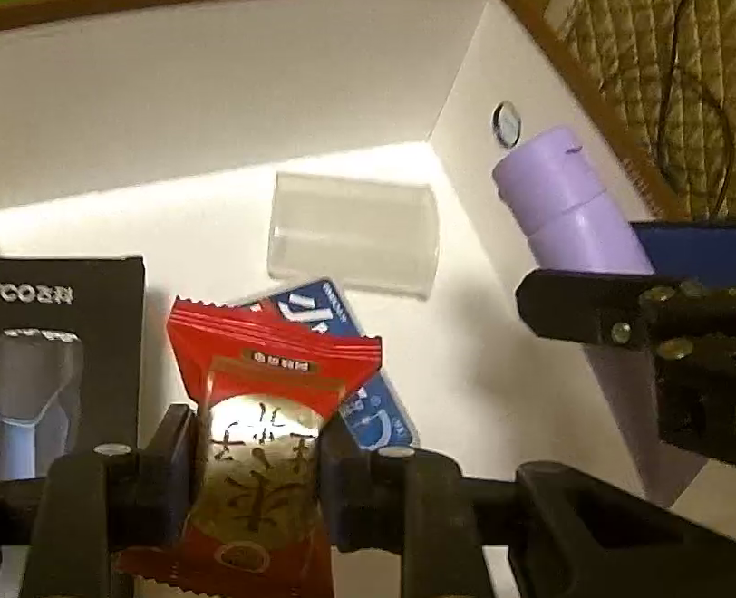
farther from camera: the point at (447, 265) or the point at (229, 45)?

The point at (447, 265).

Determine whether the point at (106, 120) is located at a distance greater than 11cm from the camera.

Yep.

Of the point at (14, 371) and the point at (289, 419), is the latter farther from the camera?

Nope.

distance from camera to the point at (366, 118)?

32.1cm.

